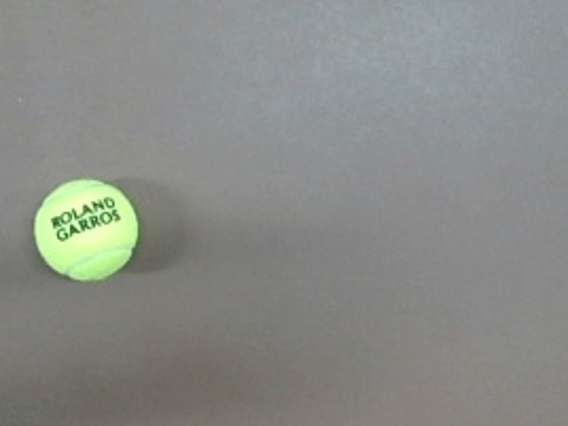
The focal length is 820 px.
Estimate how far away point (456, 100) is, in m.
0.575
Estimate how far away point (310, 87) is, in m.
0.572
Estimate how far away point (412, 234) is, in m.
0.591
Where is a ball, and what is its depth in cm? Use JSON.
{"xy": [85, 225], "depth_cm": 52.7}
